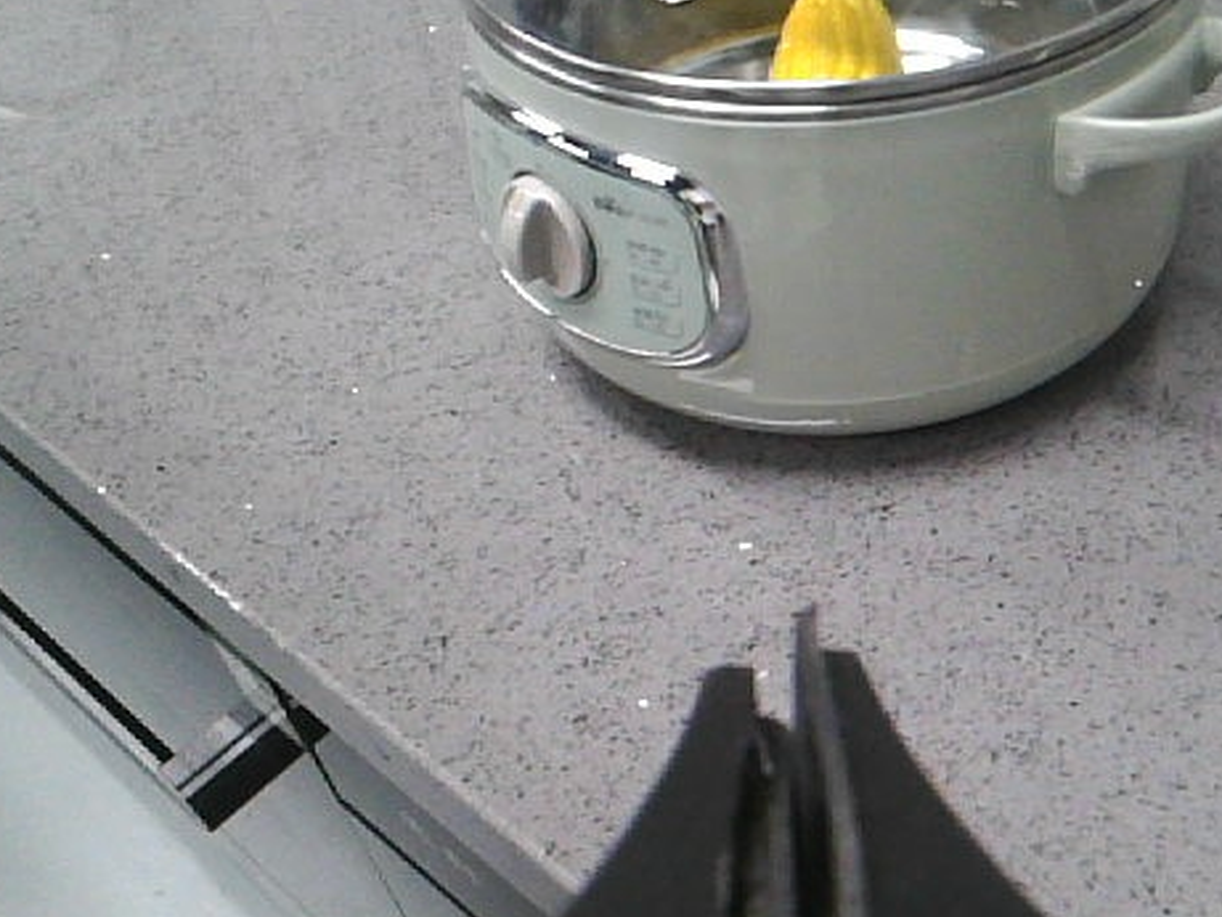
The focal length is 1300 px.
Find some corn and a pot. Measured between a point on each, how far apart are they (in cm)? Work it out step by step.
Corn: at (836, 35), depth ≈ 46.4 cm
Pot: at (955, 168), depth ≈ 35.0 cm
Offset across the image ≈ 7.2 cm
Depth offset = 46.4 - 35.0 = 11.4 cm
Straight-line distance = √(offset across the image² + depth offset²) = √(7.2² + 11.4²) = 13.5 cm
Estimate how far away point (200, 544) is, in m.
0.43
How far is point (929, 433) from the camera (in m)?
0.44
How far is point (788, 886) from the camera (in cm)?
9.8
